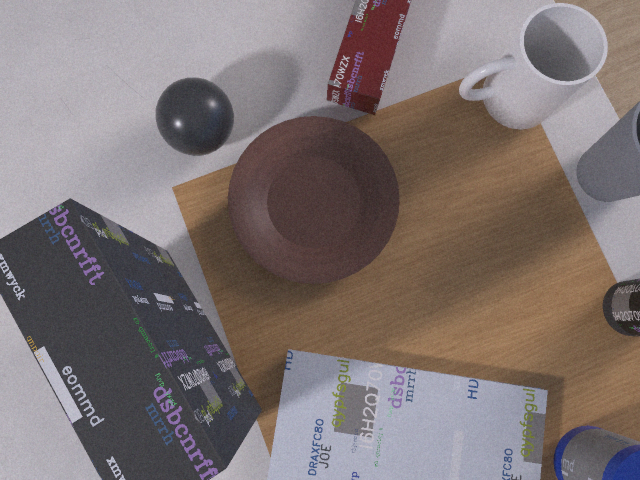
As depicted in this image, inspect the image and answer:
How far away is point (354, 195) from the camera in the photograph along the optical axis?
498 mm

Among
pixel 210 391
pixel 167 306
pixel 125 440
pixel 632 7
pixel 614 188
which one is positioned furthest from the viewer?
pixel 632 7

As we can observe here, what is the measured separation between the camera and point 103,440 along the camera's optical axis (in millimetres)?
273

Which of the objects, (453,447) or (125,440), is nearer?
(125,440)

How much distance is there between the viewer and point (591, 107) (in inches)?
20.49

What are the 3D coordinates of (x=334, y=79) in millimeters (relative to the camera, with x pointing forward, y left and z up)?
(481, -13, 141)

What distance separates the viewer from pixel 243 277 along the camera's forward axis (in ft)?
1.605

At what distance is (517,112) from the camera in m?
0.484

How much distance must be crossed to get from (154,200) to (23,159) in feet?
0.418

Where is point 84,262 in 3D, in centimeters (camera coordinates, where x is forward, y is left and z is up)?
(28.7, 12.3, -1.2)

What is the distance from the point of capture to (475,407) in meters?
0.459

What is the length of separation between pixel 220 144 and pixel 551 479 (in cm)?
40.2

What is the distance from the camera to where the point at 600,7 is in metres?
1.528

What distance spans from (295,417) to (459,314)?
0.552 ft

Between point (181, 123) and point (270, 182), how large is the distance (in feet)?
0.313

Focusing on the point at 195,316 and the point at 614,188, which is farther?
the point at 614,188

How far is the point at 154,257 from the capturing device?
41.6 centimetres

